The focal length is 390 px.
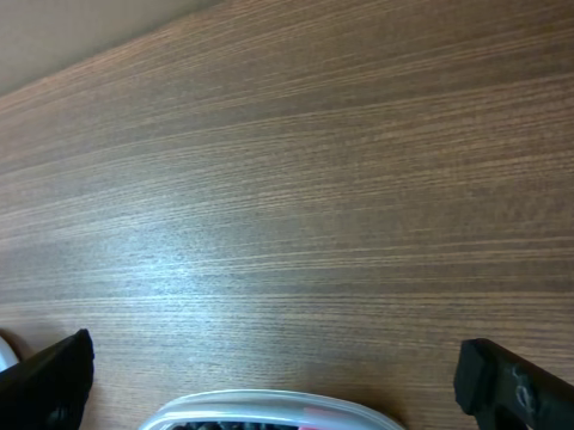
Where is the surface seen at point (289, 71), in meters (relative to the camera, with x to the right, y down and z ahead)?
(0.002, -0.105, 0.282)

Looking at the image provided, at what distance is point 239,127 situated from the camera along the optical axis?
29.2 centimetres

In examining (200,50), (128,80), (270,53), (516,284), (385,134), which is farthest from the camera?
(128,80)

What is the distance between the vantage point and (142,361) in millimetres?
295

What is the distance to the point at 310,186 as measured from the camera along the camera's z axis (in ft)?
0.863

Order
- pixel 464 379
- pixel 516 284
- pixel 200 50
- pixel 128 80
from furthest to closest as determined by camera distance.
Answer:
1. pixel 128 80
2. pixel 200 50
3. pixel 516 284
4. pixel 464 379

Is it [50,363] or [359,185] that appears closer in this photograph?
[50,363]

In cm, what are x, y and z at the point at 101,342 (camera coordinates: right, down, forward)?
(-15.2, 10.4, 31.4)

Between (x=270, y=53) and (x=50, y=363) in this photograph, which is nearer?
(x=50, y=363)

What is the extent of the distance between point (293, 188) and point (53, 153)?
0.258 metres

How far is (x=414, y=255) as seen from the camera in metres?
0.231

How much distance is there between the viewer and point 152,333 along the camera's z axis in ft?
0.969

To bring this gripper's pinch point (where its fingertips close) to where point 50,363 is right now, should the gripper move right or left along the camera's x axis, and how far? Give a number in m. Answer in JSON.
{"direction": "left", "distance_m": 0.046}

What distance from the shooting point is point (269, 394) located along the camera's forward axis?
18.3 centimetres

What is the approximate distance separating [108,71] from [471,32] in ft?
1.005

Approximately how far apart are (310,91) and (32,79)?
314 mm

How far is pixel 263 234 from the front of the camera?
10.69 inches

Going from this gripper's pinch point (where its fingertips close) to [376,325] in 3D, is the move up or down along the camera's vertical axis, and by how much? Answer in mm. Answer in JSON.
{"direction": "down", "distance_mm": 32}

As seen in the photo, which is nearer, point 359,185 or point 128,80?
point 359,185

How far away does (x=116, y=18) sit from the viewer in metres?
0.334

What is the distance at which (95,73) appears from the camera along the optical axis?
0.364m

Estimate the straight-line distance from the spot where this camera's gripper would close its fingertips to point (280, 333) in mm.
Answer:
167

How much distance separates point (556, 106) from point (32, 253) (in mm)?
429

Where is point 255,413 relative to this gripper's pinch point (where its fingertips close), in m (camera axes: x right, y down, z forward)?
(-0.013, 0.057, 0.082)

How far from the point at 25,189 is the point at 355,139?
331mm

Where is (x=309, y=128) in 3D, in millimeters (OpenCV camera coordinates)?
(15, -60, 270)

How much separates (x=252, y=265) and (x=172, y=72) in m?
0.182
